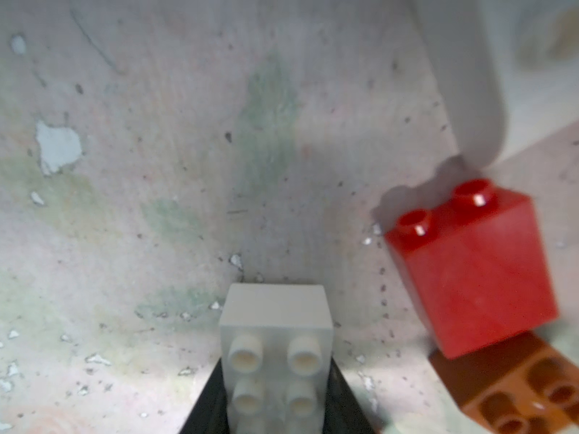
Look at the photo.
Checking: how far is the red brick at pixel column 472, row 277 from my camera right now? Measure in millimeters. 69 mm
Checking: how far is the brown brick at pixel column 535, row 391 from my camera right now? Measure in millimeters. 73 mm
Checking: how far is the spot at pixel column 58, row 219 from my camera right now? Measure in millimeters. 76 mm
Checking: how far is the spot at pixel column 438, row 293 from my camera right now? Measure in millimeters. 69 mm
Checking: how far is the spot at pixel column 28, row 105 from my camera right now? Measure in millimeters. 66 mm
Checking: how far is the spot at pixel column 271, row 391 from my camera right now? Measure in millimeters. 72 mm
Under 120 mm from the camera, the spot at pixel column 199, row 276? yes
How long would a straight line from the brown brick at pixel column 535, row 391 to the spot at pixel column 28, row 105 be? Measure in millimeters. 165 mm
